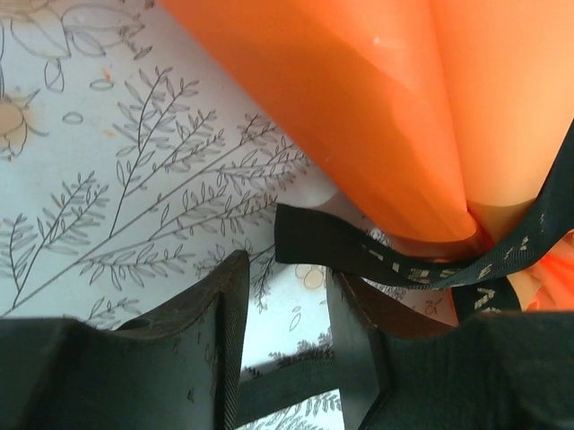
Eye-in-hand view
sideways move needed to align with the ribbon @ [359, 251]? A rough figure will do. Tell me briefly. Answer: The side offset from the fingertips to the ribbon @ [359, 251] works out to 3 centimeters right.
